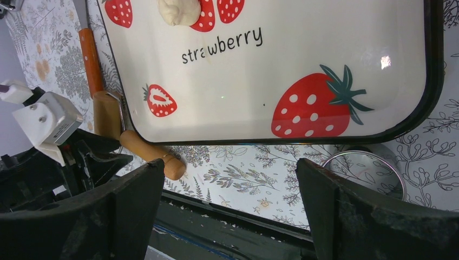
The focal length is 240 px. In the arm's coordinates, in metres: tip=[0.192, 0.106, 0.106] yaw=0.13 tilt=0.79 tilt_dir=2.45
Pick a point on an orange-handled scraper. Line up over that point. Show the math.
Orange-handled scraper: pixel (90, 53)
Going straight down, the gripper lands at: (290, 122)
Gap right in the picture ≈ -0.339 m
Gap up in the picture ≈ 0.067 m
Picture right, in the arm's axes = (cos(yaw), sin(yaw)) = (cos(0.13), sin(0.13)) = (0.992, 0.130)
Picture up, in the arm's axes = (-sin(yaw), cos(yaw)) = (-0.130, 0.992)
Move = gap right * picture right + gap up * picture up = -0.339 * (0.992, 0.130) + 0.067 * (-0.130, 0.992) = (-0.345, 0.022) m
Target = tip + move = (0.192, 0.106) + (-0.345, 0.022) = (-0.153, 0.128) m
Distance to move = sqrt((-0.345)^2 + 0.022^2) = 0.346 m
Lined up before the move (within 0.02 m)? 0.346 >= 0.02, so no
